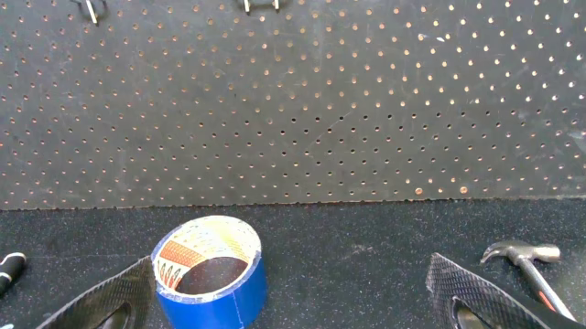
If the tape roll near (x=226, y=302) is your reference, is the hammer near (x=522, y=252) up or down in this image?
up

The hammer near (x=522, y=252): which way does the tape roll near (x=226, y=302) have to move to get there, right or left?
right

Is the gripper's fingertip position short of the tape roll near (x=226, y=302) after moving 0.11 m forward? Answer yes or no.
no

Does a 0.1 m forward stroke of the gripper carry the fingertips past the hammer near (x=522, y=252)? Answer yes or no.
no

